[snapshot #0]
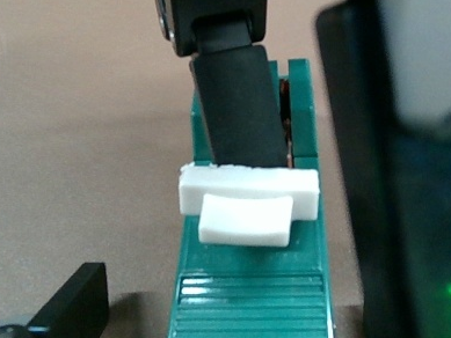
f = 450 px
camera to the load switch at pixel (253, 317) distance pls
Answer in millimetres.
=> Depth: 116mm.
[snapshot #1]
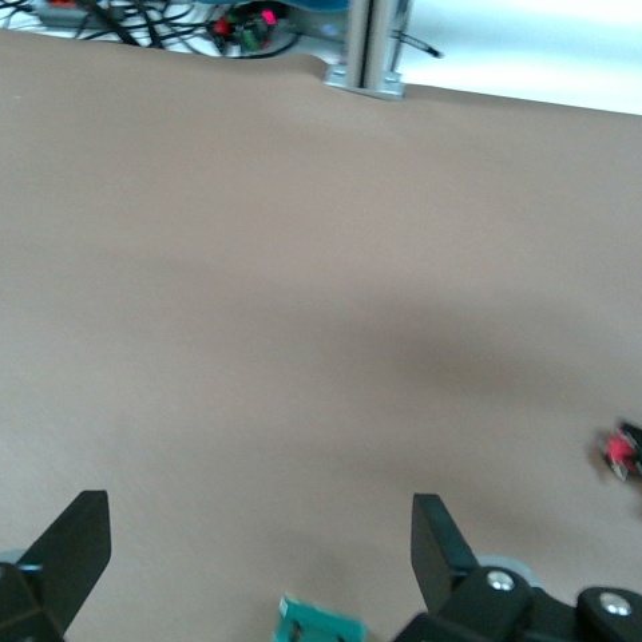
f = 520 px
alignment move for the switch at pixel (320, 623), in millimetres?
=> Slide 23mm to the right and 88mm down.
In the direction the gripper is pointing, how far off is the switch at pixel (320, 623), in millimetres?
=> Estimated 76mm.
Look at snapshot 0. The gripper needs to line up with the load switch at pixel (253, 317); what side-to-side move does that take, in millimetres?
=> Roughly 7mm to the right.
